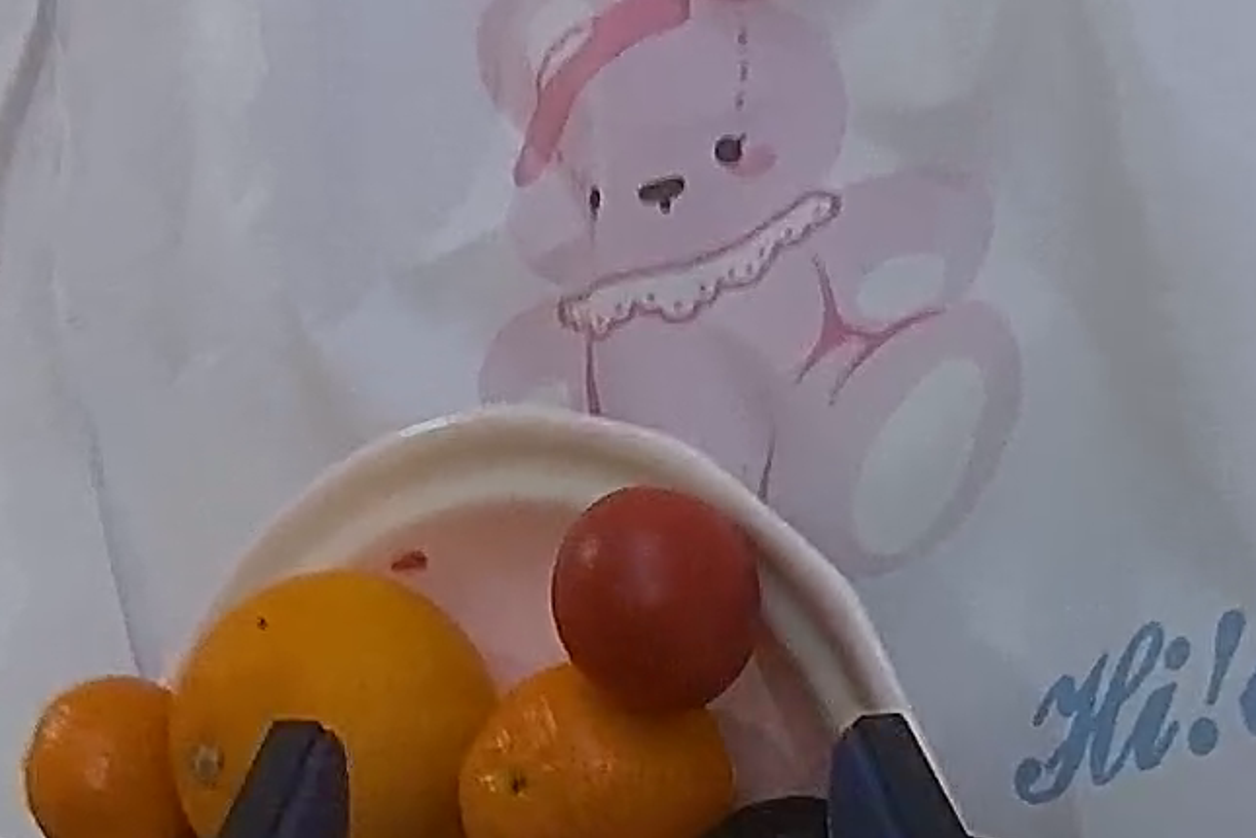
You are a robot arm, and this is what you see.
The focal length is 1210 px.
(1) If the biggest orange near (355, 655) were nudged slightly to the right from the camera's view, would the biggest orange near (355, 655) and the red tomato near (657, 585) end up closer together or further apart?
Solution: closer together
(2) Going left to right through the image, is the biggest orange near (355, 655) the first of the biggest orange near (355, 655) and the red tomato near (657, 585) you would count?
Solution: yes
